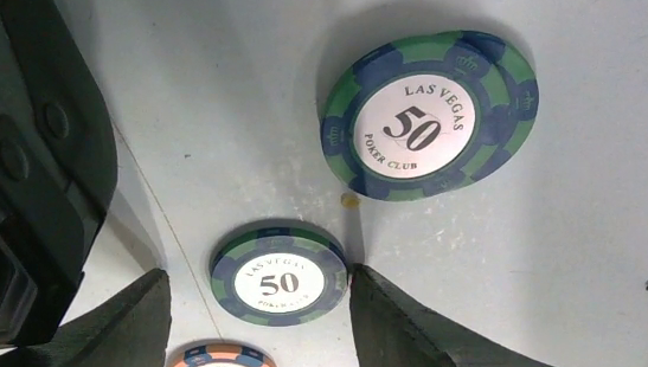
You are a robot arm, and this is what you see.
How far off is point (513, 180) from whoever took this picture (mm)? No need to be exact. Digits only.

135

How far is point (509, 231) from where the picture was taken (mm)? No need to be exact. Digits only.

146

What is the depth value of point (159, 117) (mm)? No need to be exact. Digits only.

112

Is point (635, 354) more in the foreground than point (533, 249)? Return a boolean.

False

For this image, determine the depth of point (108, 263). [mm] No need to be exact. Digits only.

138

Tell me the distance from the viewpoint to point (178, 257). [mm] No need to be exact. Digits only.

140

